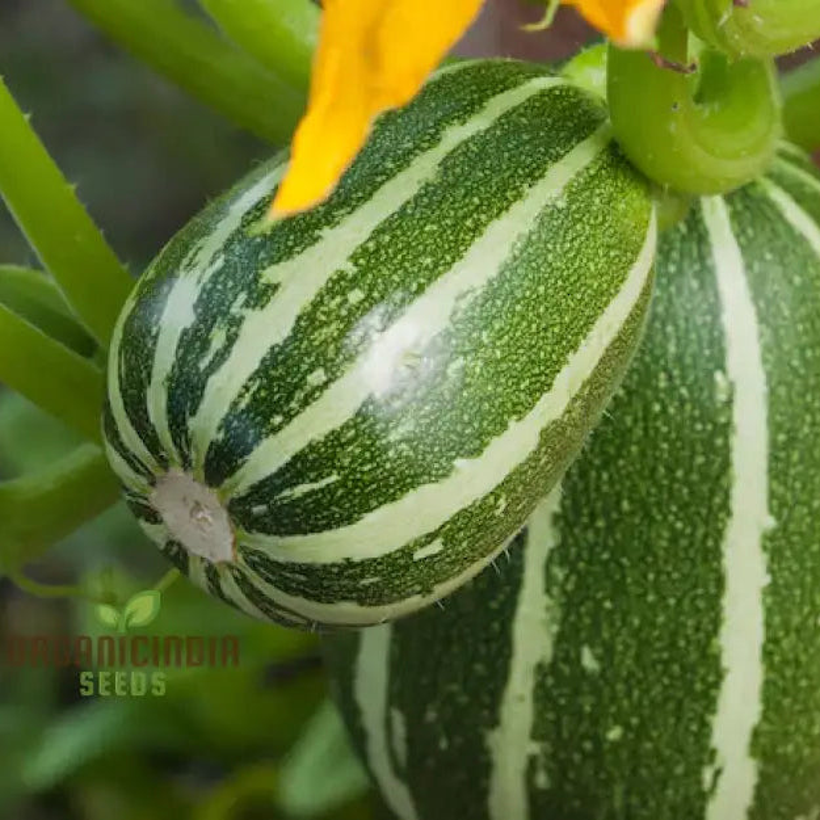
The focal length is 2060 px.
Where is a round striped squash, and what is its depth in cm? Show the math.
Pixel: (383, 352)
Edge pixels: (171, 556), (608, 135)
Apparent span = sqrt((608 - 171)^2 + (556 - 135)^2) = 607 px
Actual span ≈ 11.5 cm
Depth = focal length * actual span / apparent span = 2060 * 11.5 / 607 = 39.0 cm
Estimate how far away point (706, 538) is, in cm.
45.7
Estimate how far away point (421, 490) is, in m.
0.381
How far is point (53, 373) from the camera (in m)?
0.477
